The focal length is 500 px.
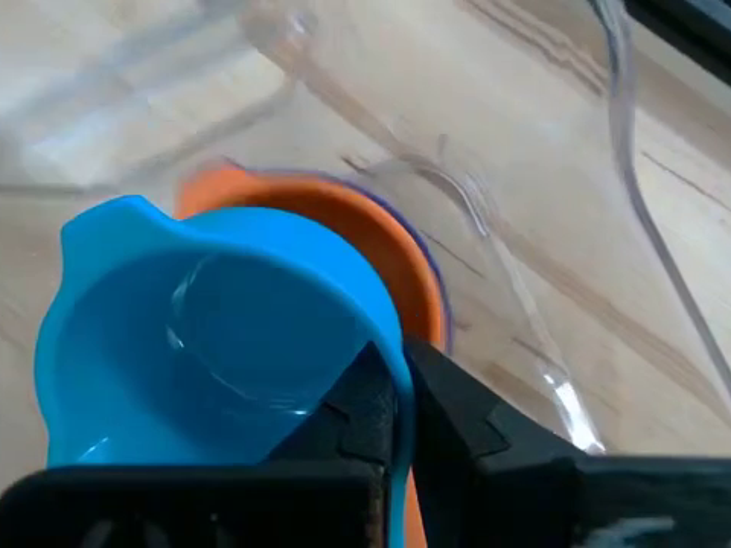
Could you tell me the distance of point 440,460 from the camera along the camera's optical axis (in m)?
0.072

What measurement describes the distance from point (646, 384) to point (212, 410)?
152 mm

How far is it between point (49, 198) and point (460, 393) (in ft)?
0.632

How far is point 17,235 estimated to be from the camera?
197mm

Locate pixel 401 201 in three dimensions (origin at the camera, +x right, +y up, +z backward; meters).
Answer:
(0.013, 0.027, -0.188)

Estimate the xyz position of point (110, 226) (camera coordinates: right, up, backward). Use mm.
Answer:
(-46, 9, -88)

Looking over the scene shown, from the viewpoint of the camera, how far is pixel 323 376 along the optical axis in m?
0.126

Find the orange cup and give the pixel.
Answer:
(314, 206)

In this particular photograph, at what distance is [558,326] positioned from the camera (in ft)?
0.602

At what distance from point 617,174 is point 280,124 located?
12.8 centimetres

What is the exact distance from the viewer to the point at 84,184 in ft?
0.643

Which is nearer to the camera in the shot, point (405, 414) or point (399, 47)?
point (405, 414)

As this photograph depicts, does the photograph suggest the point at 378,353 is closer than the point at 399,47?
Yes

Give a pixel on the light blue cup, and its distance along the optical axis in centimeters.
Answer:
(213, 343), 12.6 centimeters

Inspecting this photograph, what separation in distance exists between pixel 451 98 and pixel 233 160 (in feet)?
0.286

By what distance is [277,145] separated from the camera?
192 millimetres

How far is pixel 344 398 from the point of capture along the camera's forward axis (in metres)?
0.075

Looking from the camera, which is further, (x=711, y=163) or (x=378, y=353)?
(x=711, y=163)

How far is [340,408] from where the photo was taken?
0.072 meters
